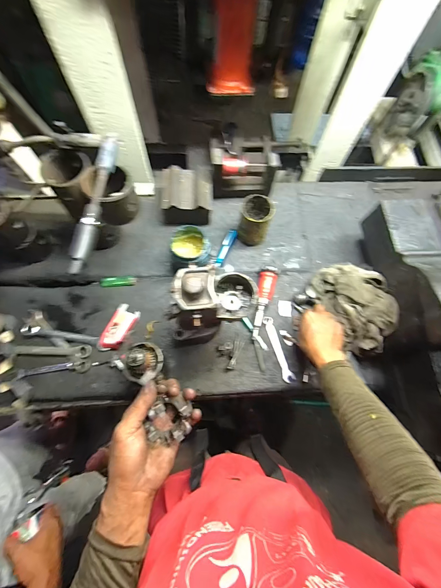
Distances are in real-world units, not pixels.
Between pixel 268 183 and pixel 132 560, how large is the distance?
30.85 inches

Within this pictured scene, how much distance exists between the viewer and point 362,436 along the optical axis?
0.39 m

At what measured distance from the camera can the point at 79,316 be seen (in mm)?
651

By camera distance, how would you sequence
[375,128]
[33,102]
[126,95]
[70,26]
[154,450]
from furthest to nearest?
[33,102] > [375,128] > [126,95] > [70,26] > [154,450]

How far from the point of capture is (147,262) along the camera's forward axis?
694 mm

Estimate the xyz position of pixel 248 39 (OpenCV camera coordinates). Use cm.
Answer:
(6.9, -62.7, 65.5)

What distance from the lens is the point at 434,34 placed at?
1.20 meters

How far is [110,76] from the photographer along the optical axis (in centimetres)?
62.2

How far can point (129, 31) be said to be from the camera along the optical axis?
29.67 inches

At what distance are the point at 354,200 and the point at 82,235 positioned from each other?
73.1 centimetres

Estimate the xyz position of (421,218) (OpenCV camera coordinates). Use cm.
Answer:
(45.2, -17.0, 59.9)

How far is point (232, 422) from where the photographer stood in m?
1.39

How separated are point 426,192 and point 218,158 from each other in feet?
2.12

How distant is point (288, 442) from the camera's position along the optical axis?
1.46 metres

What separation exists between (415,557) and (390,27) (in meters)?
0.89

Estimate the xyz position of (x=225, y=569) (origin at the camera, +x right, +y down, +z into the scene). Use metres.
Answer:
(0.005, 0.274, 0.264)

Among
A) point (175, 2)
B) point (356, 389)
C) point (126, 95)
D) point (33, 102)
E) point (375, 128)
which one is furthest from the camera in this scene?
point (33, 102)

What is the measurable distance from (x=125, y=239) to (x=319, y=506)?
72.6cm

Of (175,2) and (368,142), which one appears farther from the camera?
(175,2)

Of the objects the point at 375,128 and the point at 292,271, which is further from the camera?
the point at 375,128

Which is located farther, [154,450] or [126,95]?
[126,95]

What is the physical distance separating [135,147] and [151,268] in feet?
1.27

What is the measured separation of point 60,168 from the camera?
1.742 feet
